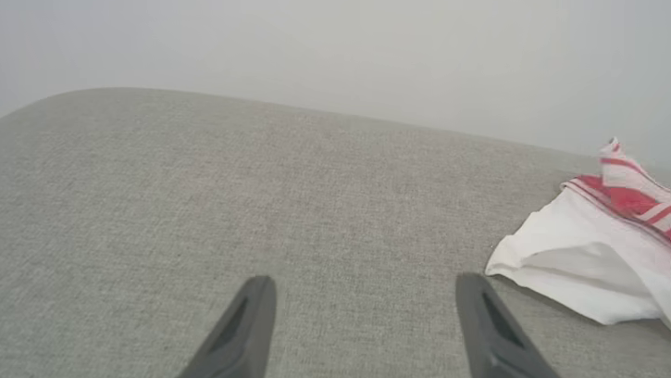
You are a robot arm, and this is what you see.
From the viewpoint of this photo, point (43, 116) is 14.5 inches away.
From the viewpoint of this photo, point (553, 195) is 11.6 inches away.
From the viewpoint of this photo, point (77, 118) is 14.3 inches away.
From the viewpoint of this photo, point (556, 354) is 7.4 inches away.
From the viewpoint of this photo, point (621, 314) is 7.9 inches away.
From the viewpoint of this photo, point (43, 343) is 7.3 inches away.
